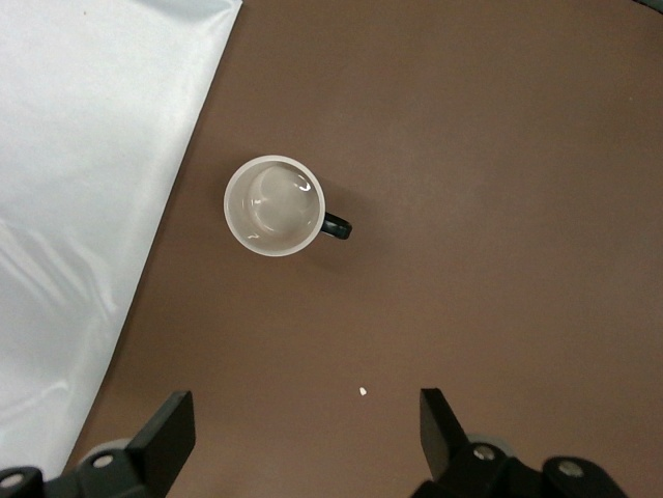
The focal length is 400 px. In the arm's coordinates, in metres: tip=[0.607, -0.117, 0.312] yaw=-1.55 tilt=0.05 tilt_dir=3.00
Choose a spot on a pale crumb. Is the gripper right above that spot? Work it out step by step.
Pale crumb: pixel (362, 391)
Going straight down, the gripper lands at: (324, 258)
Error right in the picture: about 0.045 m
Error up in the picture: about -0.170 m
Picture right, in the arm's axes = (cos(yaw), sin(yaw)) = (cos(-1.55), sin(-1.55)) = (0.021, -1.000)
Picture up, in the arm's axes = (-sin(yaw), cos(yaw)) = (1.000, 0.021)
Move = error right * picture right + error up * picture up = 0.045 * (0.021, -1.000) + (-0.170) * (1.000, 0.021) = (-0.169, -0.049) m
Target = tip + move = (0.607, -0.117) + (-0.169, -0.049) = (0.438, -0.166) m
Distance to move = sqrt((-0.169)^2 + (-0.049)^2) = 0.176 m
Lined up (within 0.02 m)? 0.176 >= 0.02, so no
